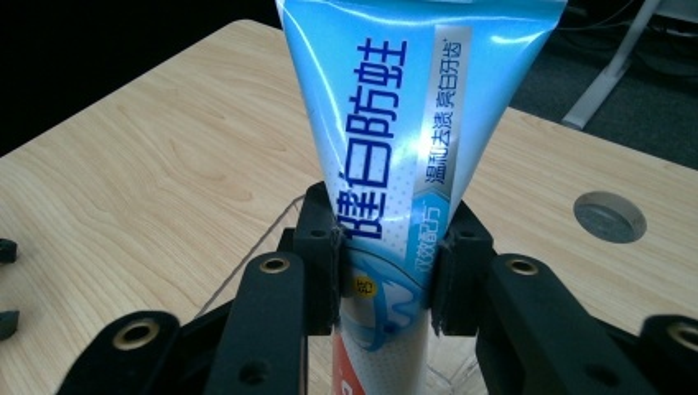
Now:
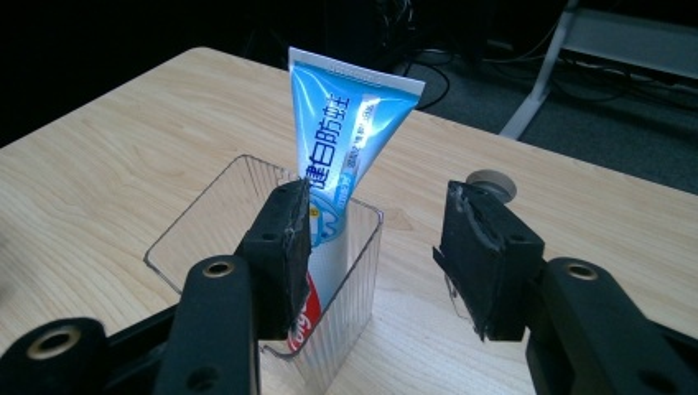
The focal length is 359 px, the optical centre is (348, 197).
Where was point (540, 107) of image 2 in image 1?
[617, 84]
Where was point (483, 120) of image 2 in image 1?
[547, 99]
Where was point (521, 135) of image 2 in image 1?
[591, 118]
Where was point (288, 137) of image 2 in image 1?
hidden
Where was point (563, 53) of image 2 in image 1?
[653, 20]
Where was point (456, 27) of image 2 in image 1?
out of view
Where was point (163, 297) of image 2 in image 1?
hidden
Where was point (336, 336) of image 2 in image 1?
out of view
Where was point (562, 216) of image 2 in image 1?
out of view
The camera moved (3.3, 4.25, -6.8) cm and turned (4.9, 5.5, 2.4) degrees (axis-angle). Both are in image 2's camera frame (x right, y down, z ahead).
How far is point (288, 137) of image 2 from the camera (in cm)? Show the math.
In image 1: hidden, so can't triangulate
Depth ≈ 43.4 cm
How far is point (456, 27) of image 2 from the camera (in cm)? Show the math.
In image 1: out of view, so can't triangulate
Depth ≈ 150.4 cm
